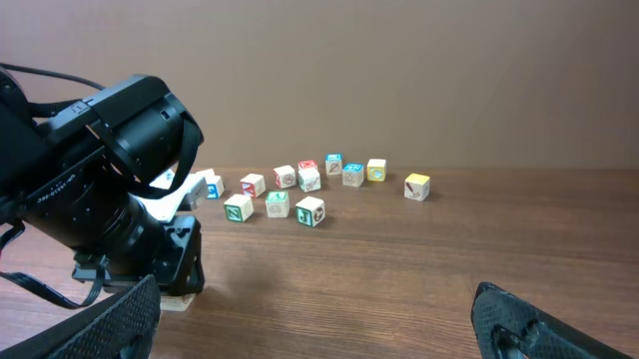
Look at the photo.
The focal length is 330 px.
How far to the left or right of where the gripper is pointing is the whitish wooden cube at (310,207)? Estimate: 12 millimeters to the left.
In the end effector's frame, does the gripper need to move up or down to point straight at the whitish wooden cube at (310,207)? Move down.
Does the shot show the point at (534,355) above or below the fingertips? The point at (534,355) appears below the fingertips in the shot.
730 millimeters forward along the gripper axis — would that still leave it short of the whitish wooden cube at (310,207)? No
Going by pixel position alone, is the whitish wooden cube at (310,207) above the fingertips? Yes.
